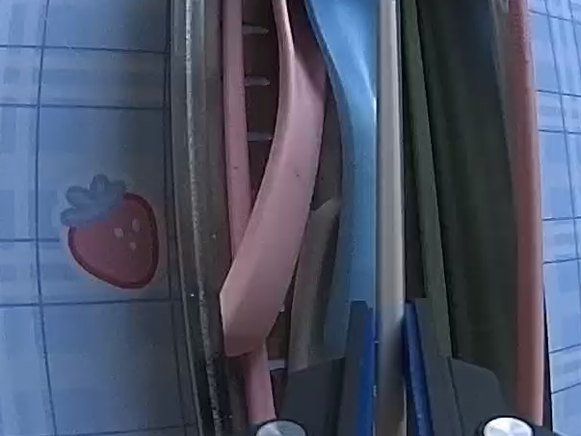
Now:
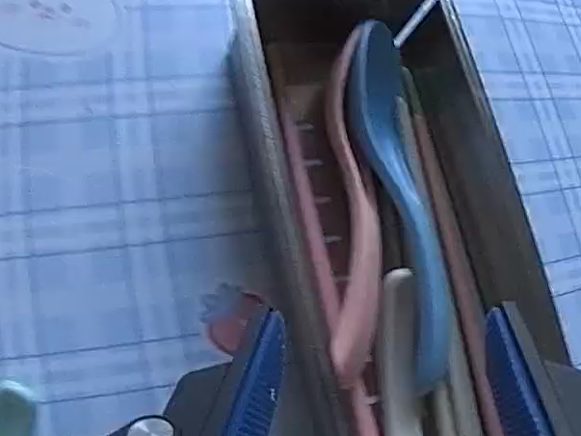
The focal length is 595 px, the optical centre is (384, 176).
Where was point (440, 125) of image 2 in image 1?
[434, 17]
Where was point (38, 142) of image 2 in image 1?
out of view
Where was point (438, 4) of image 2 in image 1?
out of view
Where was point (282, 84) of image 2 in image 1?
out of view
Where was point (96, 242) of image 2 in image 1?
out of view
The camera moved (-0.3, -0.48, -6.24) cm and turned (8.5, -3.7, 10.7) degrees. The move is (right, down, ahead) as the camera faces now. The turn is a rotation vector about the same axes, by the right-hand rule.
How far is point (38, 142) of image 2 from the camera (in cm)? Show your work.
Same point in image 1: out of view, so can't triangulate
Depth ≈ 19.2 cm
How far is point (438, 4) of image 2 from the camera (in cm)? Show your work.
Same point in image 1: out of view, so can't triangulate
Depth ≈ 24.3 cm
